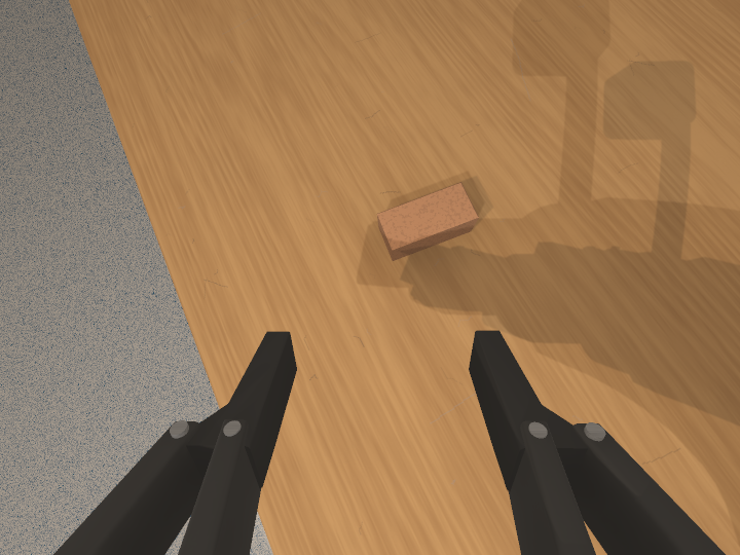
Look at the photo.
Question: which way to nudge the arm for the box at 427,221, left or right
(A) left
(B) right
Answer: B

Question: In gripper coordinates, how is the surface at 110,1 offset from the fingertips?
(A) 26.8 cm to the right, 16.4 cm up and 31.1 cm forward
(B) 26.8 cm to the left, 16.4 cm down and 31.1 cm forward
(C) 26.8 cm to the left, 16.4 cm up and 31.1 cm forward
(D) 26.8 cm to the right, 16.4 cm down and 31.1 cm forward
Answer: C

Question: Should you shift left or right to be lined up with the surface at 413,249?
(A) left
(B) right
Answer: B

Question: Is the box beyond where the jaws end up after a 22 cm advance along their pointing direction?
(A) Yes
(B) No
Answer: B

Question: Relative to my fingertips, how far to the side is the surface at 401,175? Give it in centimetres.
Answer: 1.5 cm to the right.

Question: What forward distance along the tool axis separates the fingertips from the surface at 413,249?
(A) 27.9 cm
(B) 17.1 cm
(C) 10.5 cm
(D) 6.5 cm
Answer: C

